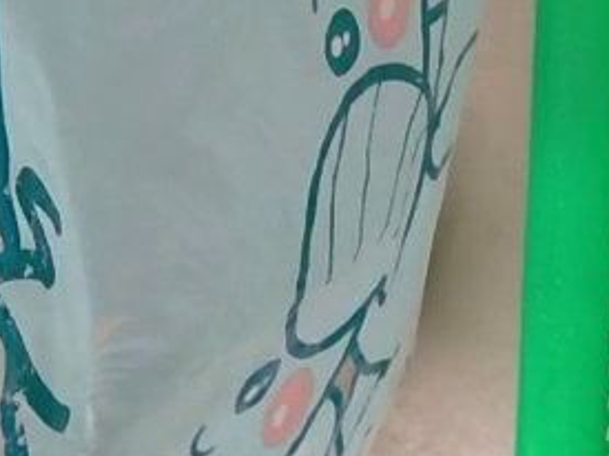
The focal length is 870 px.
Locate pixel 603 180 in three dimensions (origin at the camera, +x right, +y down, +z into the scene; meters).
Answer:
(0.065, -0.010, 0.183)

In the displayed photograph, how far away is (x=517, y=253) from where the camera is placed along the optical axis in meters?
0.28

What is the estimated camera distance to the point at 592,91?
7.14 inches

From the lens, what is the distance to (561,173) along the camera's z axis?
0.18 m

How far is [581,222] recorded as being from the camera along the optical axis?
18.1 centimetres

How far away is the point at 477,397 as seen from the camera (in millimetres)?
290

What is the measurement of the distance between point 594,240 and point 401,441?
5.69 inches

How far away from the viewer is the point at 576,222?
0.18 m

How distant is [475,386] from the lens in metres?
0.29

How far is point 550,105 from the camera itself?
183 mm

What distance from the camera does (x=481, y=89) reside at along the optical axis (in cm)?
29.2

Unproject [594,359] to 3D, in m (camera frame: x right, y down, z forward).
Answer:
(0.063, 0.029, 0.183)

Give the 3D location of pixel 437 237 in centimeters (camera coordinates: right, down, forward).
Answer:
(4.6, 0.3, 29.8)
